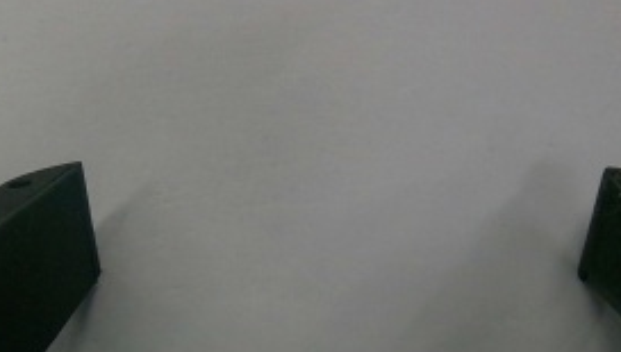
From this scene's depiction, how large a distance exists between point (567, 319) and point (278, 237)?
0.194 feet

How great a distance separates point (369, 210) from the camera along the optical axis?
10.4cm

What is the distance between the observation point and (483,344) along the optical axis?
92mm

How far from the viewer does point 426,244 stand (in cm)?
10.1

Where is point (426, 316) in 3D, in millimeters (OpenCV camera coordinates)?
(22, 27, 94)

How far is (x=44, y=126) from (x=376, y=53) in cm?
7.9

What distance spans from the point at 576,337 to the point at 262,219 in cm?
6.6

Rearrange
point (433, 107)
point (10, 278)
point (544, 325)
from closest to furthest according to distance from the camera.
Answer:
point (10, 278), point (544, 325), point (433, 107)

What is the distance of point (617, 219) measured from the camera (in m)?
0.077

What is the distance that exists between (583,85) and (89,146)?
11.6 centimetres

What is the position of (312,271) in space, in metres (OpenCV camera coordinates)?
(0.000, 0.019, 0.098)

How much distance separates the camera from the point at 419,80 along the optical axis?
11.9 centimetres

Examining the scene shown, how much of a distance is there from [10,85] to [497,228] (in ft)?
0.373

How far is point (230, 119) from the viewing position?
0.112m

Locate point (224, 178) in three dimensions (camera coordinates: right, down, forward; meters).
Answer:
(-0.019, 0.001, 0.106)

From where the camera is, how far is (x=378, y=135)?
11.2cm

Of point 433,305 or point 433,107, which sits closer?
point 433,305

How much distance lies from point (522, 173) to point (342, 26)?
0.184ft

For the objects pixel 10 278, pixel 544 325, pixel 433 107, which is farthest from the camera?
pixel 433 107

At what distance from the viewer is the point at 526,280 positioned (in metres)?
0.098

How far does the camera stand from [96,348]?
9.0 cm
